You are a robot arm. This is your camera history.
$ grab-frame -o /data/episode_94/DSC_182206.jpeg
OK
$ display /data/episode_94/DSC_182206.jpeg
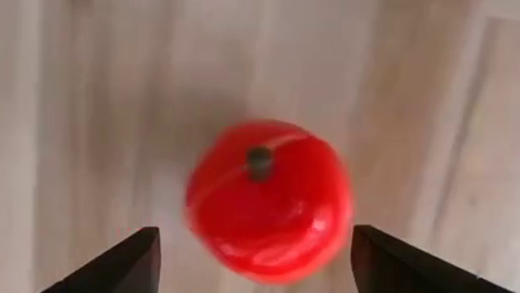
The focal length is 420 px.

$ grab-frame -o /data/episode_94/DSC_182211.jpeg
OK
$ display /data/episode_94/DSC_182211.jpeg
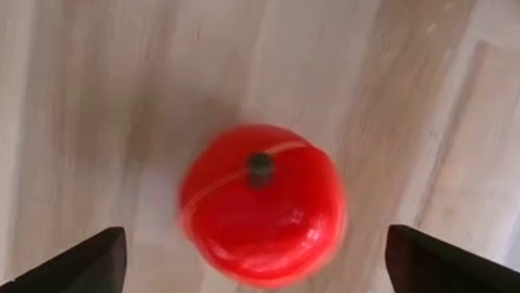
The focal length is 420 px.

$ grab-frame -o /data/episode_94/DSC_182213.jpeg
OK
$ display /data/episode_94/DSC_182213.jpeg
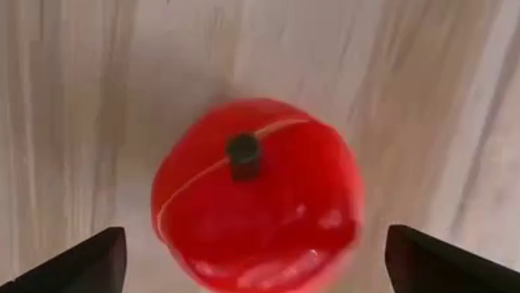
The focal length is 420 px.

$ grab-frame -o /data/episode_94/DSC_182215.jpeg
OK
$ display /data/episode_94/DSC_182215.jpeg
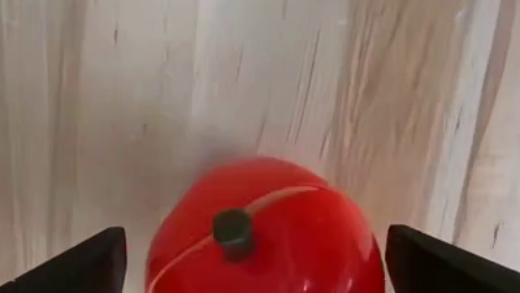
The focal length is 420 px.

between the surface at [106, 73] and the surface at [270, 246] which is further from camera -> surface at [106, 73]
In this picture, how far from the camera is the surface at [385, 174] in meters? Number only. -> 0.14
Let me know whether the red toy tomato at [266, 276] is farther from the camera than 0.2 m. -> no
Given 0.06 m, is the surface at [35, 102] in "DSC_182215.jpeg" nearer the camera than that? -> no
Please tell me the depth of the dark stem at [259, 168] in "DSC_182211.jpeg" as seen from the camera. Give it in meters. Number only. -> 0.13
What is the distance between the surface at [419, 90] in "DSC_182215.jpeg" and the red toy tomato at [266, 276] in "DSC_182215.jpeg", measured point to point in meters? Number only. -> 0.08
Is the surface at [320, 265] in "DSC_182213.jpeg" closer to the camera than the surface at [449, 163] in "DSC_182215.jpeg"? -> yes
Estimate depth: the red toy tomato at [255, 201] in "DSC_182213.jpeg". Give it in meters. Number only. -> 0.10
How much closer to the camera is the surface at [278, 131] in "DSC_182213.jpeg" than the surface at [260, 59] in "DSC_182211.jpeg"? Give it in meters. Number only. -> 0.07
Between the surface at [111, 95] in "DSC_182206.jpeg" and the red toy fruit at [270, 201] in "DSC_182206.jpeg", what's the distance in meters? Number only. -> 0.09
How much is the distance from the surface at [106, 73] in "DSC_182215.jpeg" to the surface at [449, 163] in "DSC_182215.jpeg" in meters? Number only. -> 0.11
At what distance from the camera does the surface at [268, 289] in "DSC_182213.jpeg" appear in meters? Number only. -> 0.11
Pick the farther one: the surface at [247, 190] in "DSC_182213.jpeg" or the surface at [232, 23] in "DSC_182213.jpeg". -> surface at [232, 23] in "DSC_182213.jpeg"
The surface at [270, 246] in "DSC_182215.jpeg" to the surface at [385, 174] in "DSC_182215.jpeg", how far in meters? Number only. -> 0.06
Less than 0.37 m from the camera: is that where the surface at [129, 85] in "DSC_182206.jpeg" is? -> yes
